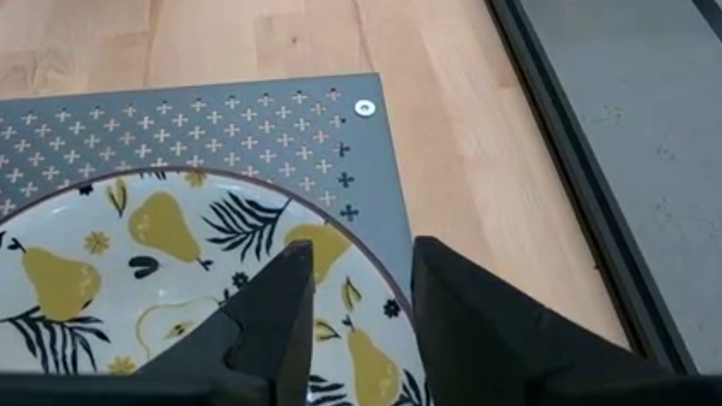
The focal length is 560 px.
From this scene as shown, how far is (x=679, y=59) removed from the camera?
5.569ft

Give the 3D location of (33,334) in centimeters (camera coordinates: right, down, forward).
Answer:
(-8.6, 3.5, 13.9)

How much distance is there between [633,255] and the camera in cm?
35.5

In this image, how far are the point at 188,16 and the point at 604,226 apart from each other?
0.37m

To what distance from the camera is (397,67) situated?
454 millimetres

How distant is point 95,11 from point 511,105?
1.207 feet

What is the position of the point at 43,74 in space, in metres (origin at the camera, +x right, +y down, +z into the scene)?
(-0.261, -0.105, 0.427)

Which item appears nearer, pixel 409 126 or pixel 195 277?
pixel 195 277

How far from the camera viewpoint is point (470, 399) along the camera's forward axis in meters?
0.08

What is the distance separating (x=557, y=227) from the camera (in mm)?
389

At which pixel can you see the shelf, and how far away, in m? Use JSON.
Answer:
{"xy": [93, 135], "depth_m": 0.242}

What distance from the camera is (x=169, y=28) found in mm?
462

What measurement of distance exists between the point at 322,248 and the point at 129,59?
0.37 m

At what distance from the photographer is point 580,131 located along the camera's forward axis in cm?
40.8

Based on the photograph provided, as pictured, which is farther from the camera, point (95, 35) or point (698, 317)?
point (698, 317)

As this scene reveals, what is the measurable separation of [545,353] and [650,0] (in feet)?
6.83

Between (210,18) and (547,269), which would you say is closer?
(547,269)

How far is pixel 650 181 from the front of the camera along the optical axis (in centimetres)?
145.7
